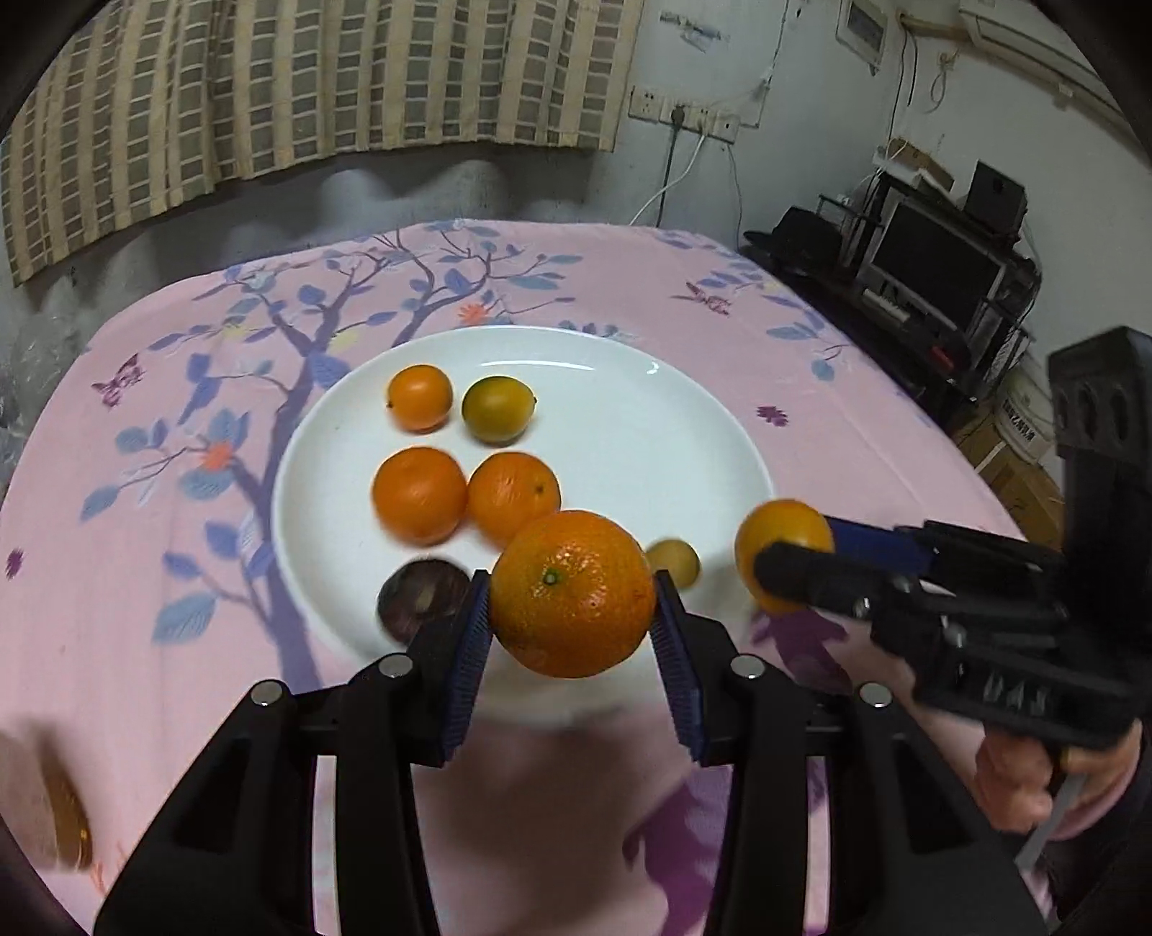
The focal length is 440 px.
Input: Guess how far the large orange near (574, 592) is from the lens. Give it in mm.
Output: 100
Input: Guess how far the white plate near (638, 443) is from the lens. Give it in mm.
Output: 271
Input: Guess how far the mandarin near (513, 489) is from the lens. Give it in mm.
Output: 191
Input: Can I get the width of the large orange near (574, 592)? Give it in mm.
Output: 41
